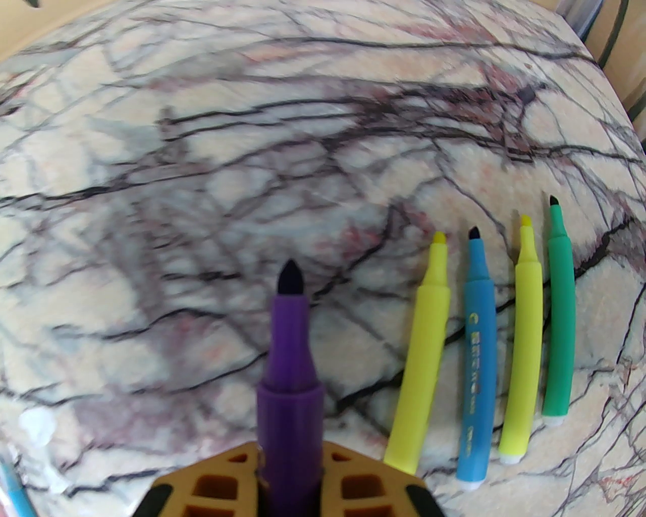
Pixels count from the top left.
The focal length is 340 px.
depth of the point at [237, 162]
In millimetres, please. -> 162 millimetres
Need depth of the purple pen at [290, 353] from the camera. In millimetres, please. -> 58 millimetres
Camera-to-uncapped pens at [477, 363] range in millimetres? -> 121 millimetres
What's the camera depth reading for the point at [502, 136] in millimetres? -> 160 millimetres
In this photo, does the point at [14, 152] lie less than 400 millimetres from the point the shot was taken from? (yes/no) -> Yes
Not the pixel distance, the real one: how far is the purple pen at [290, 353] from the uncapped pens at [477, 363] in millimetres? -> 104 millimetres
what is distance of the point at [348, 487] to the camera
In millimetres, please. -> 64 millimetres
